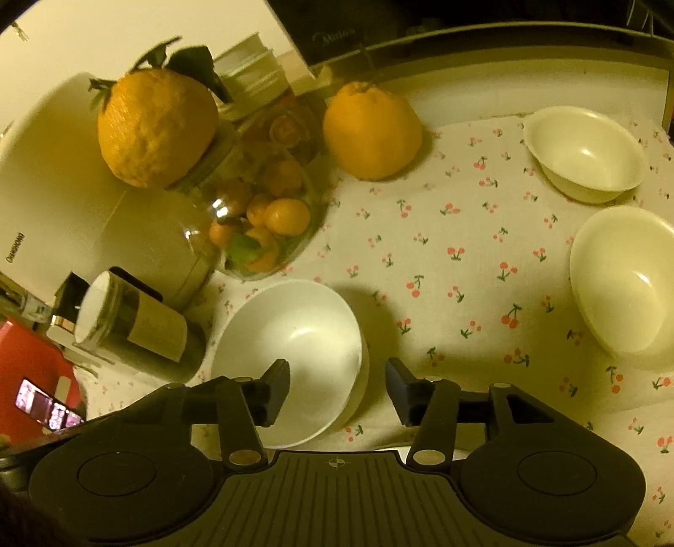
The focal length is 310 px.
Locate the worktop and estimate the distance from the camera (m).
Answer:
[464,261], 0.226 m

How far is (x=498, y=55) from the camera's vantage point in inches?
9.05

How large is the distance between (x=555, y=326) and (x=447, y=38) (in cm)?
30.5

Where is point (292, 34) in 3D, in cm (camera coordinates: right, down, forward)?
(-4.2, -23.4, 21.4)

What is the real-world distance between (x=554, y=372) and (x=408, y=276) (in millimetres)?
130

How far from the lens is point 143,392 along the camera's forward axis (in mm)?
310

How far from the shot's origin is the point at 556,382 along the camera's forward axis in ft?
0.515

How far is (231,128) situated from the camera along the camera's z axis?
0.232m

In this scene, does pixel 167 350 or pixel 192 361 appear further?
pixel 192 361

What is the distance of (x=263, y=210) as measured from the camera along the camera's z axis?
285 mm

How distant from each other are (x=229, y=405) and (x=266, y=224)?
0.226 meters

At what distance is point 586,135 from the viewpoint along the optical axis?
198 mm

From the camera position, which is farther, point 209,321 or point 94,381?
point 94,381

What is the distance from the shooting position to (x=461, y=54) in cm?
24.3

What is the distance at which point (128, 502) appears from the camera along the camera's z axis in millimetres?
36

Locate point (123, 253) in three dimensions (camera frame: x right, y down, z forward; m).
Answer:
(-0.209, -0.036, 0.253)

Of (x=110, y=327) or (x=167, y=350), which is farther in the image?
(x=167, y=350)

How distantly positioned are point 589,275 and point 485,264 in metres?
0.081
